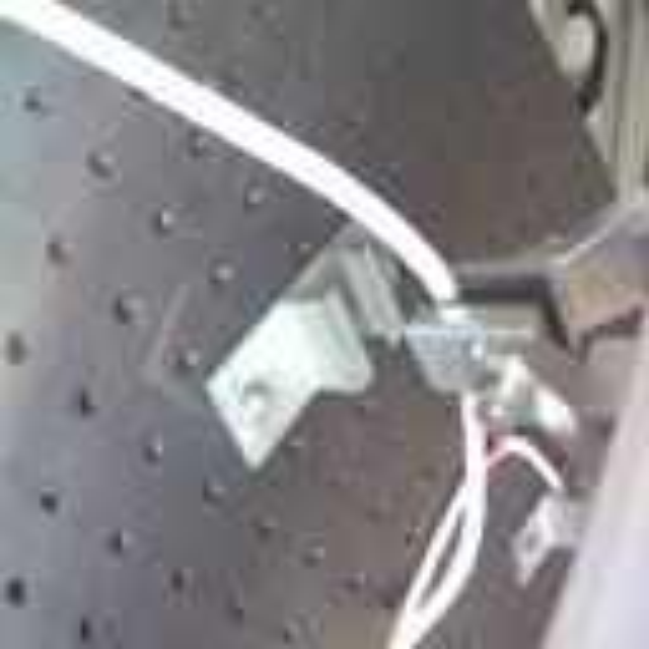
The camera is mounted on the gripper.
**What's the depth to the surface at (316, 144)?
A: 5.8 inches B: 8.1 inches**
B

**Am I right that the surface at (524, 149) is closer to the camera than the surface at (200, 621), or not?
A: No B: Yes**
A

**How far back from the lens is the surface at (109, 256)?
A: 6.2 inches B: 3.7 inches**
A

**Need the closer of the surface at (174, 372) and the surface at (316, 129) to the camera.
A: the surface at (316, 129) B: the surface at (174, 372)**
B

